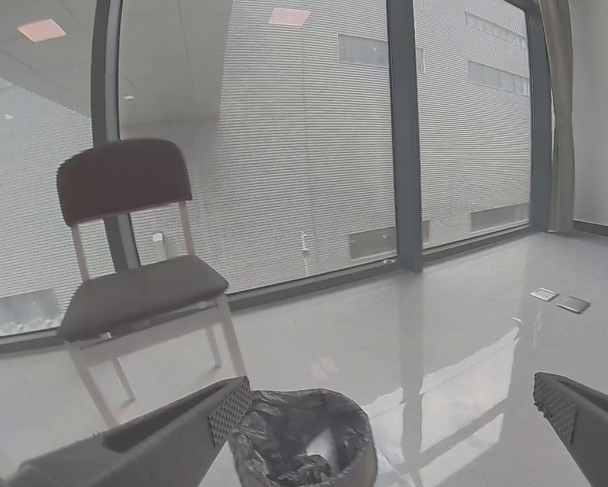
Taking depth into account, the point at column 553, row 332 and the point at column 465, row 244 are 107.0 centimetres apart.
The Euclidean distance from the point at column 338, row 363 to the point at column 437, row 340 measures 38.1 centimetres.
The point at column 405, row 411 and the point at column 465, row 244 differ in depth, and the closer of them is the point at column 405, row 411.
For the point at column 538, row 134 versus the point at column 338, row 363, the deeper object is the point at column 538, row 134.
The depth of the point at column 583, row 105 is 159.7 centimetres.
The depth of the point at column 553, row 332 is 86.2 centimetres.
